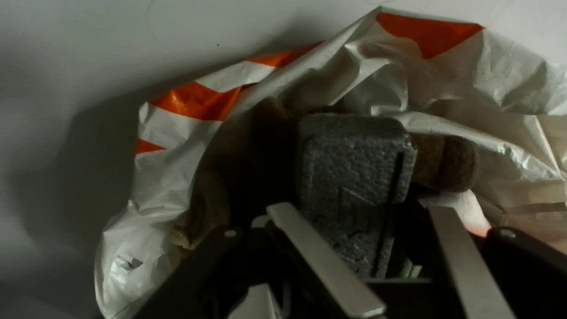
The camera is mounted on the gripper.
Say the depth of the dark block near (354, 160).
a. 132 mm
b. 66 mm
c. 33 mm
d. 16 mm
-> a
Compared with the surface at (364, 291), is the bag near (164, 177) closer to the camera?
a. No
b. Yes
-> a
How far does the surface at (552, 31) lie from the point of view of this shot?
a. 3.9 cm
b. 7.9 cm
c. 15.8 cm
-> c
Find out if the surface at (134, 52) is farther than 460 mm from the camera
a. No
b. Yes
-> a
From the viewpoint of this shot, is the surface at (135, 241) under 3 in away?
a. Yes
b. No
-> b
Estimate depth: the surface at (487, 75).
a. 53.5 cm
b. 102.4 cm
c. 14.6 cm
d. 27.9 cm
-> c
